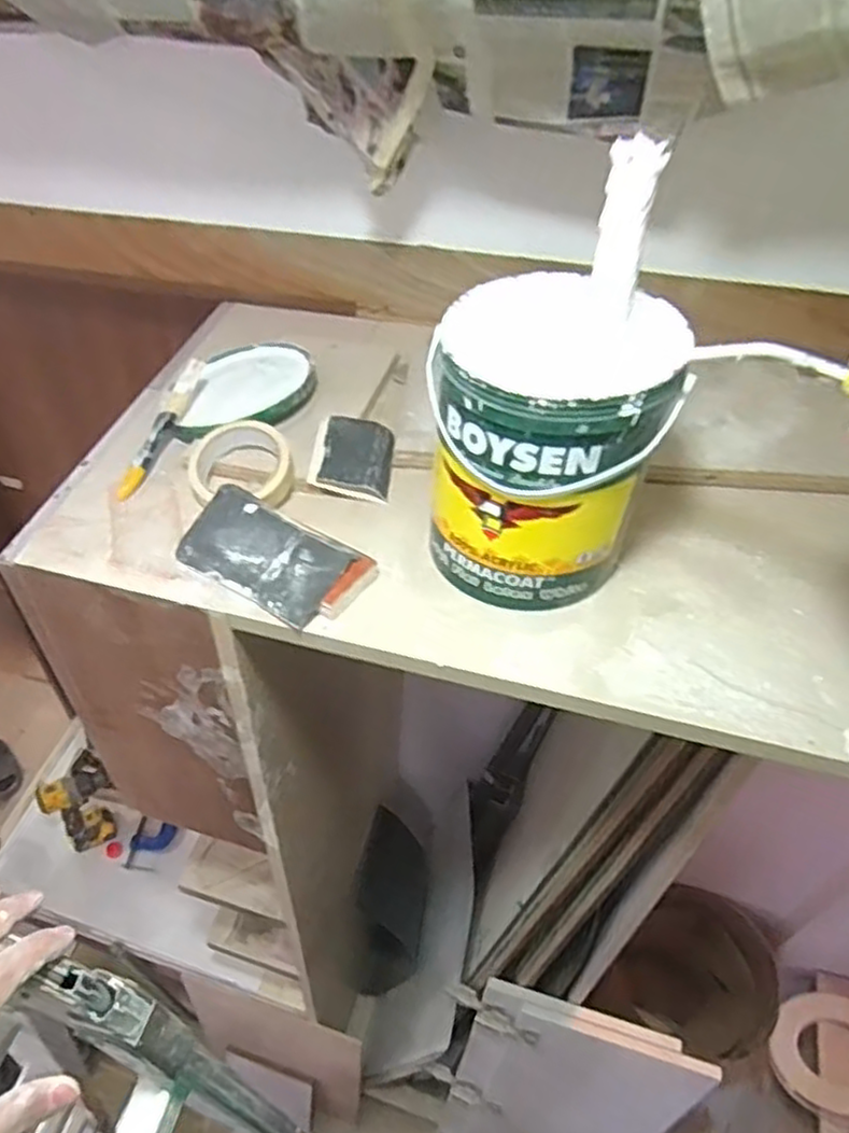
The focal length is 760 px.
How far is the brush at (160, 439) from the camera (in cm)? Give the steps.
Opposite edges: (200, 361), (121, 501)
Physical size across the line of sight ≈ 16.8 cm
Apparent size = √((200 − 121)² + (501 − 361)²) = 161 px
Distance = focal length × physical size / apparent size = 760 × 16.8 / 161 = 79.3 cm
